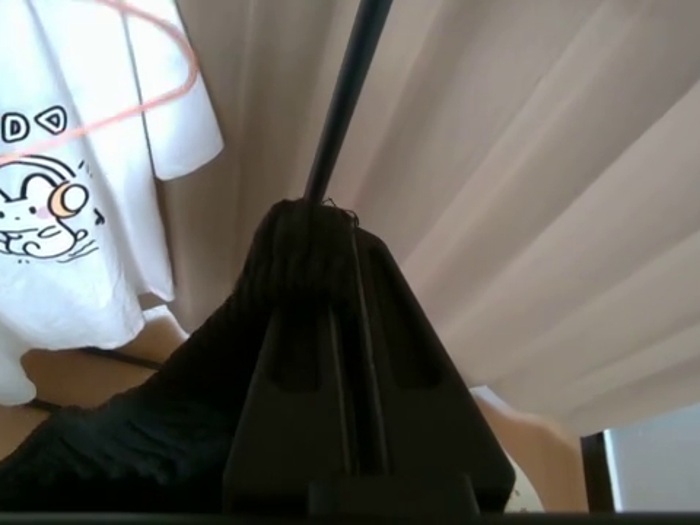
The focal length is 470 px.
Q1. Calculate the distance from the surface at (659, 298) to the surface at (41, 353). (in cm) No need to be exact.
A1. Approximately 133 centimetres

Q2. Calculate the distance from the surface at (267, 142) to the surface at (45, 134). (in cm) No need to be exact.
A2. Approximately 30 centimetres

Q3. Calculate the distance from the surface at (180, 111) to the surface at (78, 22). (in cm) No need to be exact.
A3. Approximately 15 centimetres

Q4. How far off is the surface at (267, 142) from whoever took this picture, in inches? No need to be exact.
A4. Approximately 27 inches

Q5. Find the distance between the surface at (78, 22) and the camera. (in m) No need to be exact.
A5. Approximately 0.44 metres

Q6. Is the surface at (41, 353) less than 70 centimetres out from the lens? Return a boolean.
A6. False

